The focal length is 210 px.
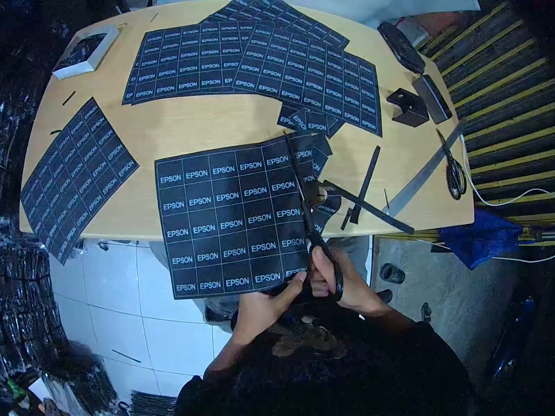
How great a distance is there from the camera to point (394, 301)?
1.241 metres

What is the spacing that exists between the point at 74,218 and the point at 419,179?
67.2 centimetres

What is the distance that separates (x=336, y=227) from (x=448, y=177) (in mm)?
377

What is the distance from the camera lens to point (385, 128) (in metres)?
0.376

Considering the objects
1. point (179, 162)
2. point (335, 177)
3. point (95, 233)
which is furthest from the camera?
point (95, 233)

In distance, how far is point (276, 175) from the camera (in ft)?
0.996

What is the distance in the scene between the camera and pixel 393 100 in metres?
0.378

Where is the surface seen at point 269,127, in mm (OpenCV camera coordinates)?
(-11, -126, 319)

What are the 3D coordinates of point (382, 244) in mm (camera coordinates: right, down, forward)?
(690, 229, 1251)

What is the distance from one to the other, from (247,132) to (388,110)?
1.017 feet

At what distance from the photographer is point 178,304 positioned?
925 mm

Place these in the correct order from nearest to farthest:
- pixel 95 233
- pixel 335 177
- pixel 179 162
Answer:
pixel 179 162
pixel 335 177
pixel 95 233

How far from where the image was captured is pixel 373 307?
0.258 metres

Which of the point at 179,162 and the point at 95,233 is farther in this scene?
the point at 95,233

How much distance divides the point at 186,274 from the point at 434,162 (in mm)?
574

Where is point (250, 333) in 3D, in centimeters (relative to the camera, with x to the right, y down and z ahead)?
(-3.4, 17.4, 25.7)

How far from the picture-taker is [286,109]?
32.7 centimetres

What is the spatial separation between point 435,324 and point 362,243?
68.08 inches

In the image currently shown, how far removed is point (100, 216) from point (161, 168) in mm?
921

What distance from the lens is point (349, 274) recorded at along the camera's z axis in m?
0.260

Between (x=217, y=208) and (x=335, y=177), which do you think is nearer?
(x=217, y=208)

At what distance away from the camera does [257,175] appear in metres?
0.306
